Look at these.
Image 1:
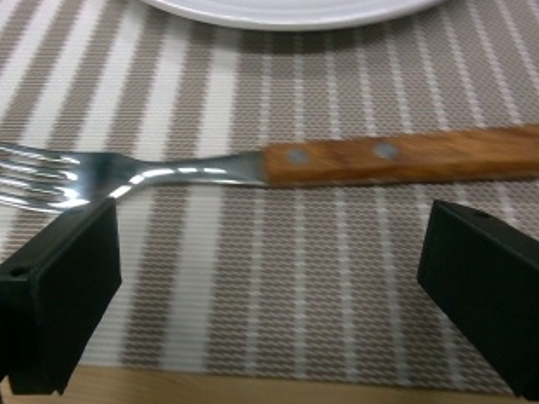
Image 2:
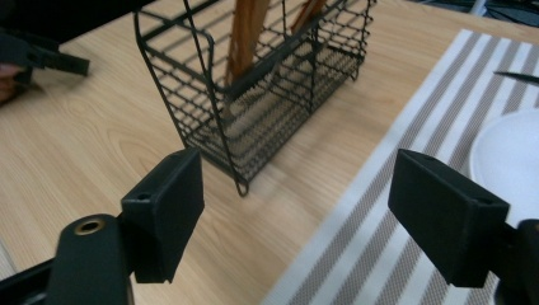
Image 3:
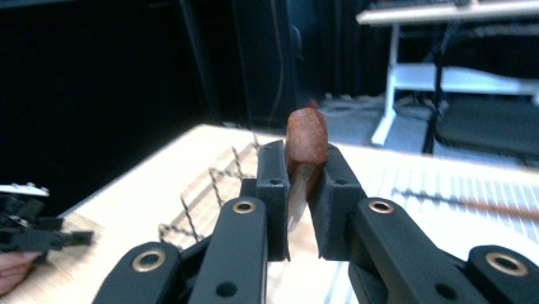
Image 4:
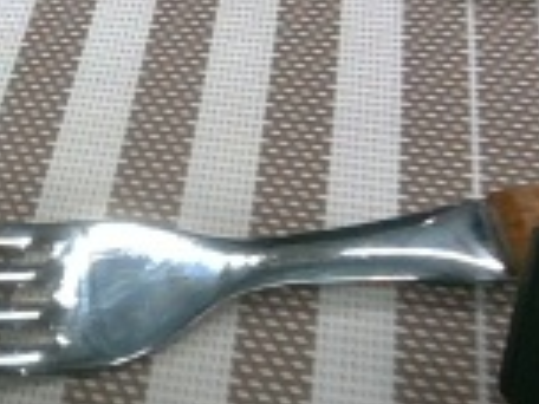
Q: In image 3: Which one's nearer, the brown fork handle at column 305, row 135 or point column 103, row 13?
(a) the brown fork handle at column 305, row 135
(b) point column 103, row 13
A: a
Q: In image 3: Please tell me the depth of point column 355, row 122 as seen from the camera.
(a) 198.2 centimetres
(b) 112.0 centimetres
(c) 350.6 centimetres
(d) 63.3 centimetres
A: a
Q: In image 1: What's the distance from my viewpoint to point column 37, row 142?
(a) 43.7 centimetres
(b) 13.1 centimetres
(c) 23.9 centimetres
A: b
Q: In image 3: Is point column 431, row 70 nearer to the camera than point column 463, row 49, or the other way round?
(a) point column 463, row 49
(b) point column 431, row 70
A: a
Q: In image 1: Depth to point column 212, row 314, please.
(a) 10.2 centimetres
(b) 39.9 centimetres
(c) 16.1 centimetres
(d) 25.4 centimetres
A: a
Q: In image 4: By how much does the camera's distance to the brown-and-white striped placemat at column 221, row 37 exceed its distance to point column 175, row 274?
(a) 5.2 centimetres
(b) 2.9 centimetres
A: b
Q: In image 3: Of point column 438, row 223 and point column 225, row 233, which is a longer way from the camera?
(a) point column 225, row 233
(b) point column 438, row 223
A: b
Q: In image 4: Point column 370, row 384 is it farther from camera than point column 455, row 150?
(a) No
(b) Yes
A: a
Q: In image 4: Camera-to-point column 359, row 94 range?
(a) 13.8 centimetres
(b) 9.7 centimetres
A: a
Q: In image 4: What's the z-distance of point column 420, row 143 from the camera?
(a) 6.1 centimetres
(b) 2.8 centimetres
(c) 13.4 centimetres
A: c
